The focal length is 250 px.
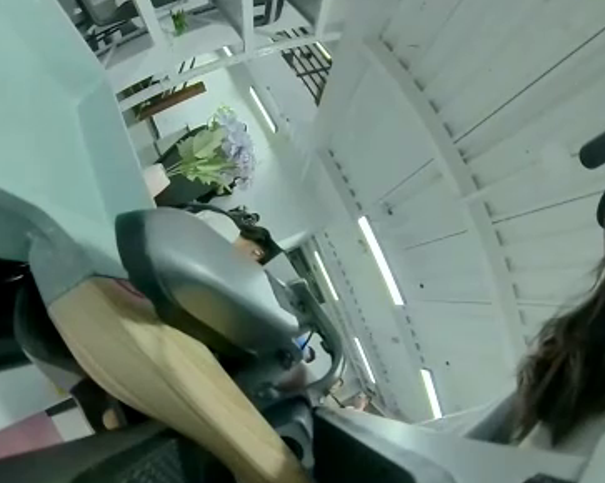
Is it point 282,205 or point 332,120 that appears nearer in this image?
point 332,120

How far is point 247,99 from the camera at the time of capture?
181.09 inches

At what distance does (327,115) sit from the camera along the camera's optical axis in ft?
11.029

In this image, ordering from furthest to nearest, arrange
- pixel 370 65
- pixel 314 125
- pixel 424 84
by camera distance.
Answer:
pixel 314 125
pixel 370 65
pixel 424 84

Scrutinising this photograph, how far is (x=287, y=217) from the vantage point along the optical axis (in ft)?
15.038

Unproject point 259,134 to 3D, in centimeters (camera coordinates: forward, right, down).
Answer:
(461.0, -76.1, -202.2)

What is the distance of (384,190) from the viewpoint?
124.96 inches

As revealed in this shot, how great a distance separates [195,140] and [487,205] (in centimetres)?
226.6

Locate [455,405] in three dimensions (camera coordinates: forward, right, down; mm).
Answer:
(2944, 2321, 2243)

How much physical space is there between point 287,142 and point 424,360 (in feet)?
14.407

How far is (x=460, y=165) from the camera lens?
1.958 m

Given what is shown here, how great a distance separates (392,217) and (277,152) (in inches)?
98.52

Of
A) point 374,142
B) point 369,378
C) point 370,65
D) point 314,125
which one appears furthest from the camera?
point 369,378

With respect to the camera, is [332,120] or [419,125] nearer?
[419,125]

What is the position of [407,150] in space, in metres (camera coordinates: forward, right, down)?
(2.536, 1.068, -0.940)

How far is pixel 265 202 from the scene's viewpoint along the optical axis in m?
4.548

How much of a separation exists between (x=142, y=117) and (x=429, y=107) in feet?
13.510

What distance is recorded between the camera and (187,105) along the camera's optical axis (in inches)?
164.74

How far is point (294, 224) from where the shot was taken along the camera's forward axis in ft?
15.060

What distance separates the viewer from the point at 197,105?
13.912ft

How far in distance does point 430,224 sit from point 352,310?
2636 mm

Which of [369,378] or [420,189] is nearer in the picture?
[420,189]

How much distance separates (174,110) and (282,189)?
2.457 m
